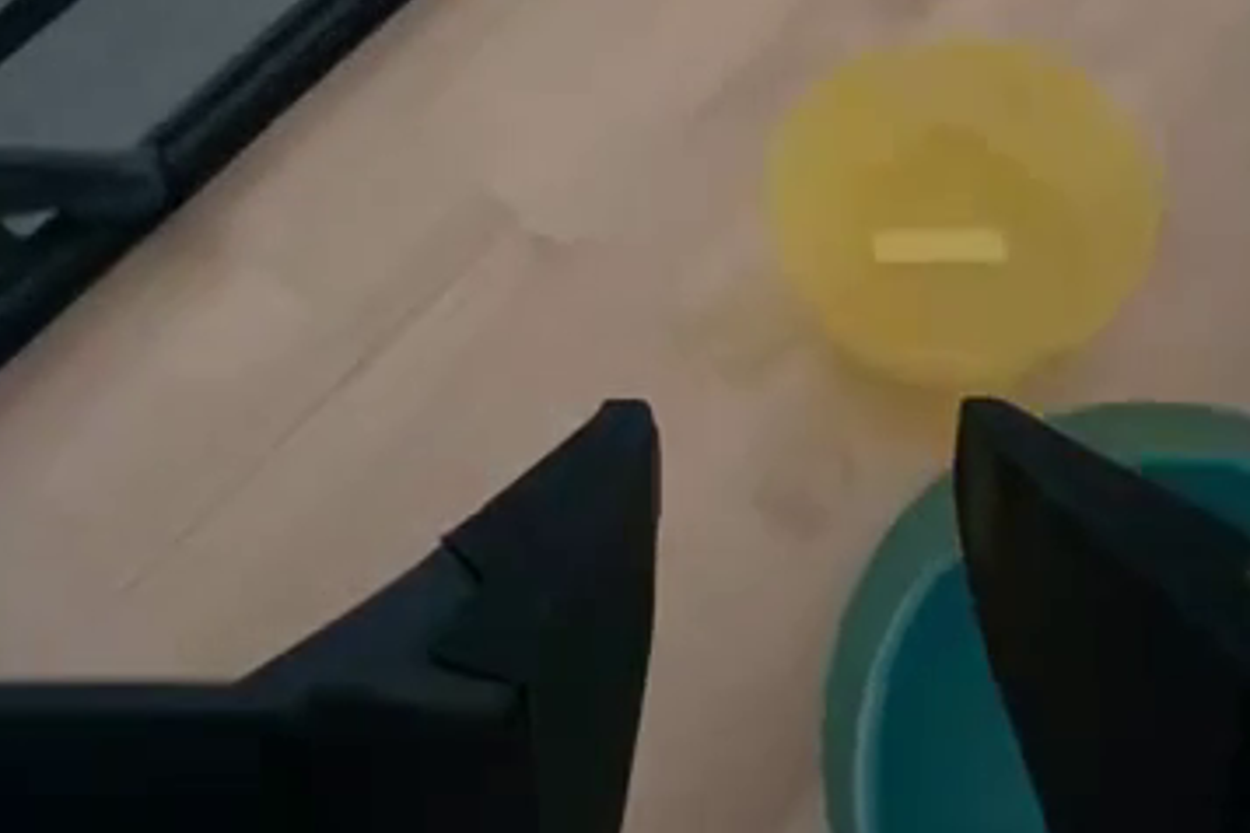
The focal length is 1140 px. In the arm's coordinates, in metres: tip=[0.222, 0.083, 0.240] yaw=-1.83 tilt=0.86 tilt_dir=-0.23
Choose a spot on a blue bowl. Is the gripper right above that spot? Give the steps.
Blue bowl: at (929, 796)
Going straight down, the gripper lands at: (786, 743)
Gap right in the picture: about 0.035 m
Gap up in the picture: about -0.016 m
Picture right, in the arm's axes = (cos(yaw), sin(yaw)) = (cos(-1.83), sin(-1.83)) = (-0.256, -0.967)
Picture up, in the arm's axes = (-sin(yaw), cos(yaw)) = (0.967, -0.256)
Move = gap right * picture right + gap up * picture up = 0.035 * (-0.256, -0.967) + (-0.016) * (0.967, -0.256) = (-0.024, -0.030) m
Target = tip + move = (0.222, 0.083) + (-0.024, -0.030) = (0.198, 0.053) m
Length of the move = sqrt((-0.024)^2 + (-0.030)^2) = 0.038 m
Lined up (within 0.02 m)? 0.038 >= 0.02, so no
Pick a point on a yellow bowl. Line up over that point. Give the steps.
Yellow bowl: at (968, 197)
Going straight down, the gripper lands at: (786, 743)
Gap right in the picture: about 0.069 m
Gap up in the picture: about 0.177 m
Picture right, in the arm's axes = (cos(yaw), sin(yaw)) = (cos(-1.83), sin(-1.83)) = (-0.256, -0.967)
Picture up, in the arm's axes = (-sin(yaw), cos(yaw)) = (0.967, -0.256)
Move = gap right * picture right + gap up * picture up = 0.069 * (-0.256, -0.967) + 0.177 * (0.967, -0.256) = (0.153, -0.112) m
Target = tip + move = (0.222, 0.083) + (0.153, -0.112) = (0.375, -0.029) m
Length of the move = sqrt(0.153^2 + (-0.112)^2) = 0.190 m
Already lined up (within 0.02 m)? 0.190 >= 0.02, so no
